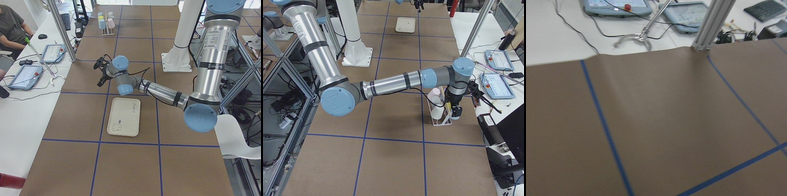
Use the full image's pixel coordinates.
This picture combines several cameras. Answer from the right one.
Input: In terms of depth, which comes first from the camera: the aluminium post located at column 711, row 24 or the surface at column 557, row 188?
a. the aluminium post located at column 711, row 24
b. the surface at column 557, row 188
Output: b
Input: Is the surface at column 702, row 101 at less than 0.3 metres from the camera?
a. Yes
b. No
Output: b
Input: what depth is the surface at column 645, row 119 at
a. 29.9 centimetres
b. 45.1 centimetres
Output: b
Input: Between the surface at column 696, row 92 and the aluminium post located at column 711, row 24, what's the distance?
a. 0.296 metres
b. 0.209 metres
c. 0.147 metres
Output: b
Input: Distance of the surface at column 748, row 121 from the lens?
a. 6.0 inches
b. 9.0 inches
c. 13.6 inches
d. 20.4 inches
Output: d
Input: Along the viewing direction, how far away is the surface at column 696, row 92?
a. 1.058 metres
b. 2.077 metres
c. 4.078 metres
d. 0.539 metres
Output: d
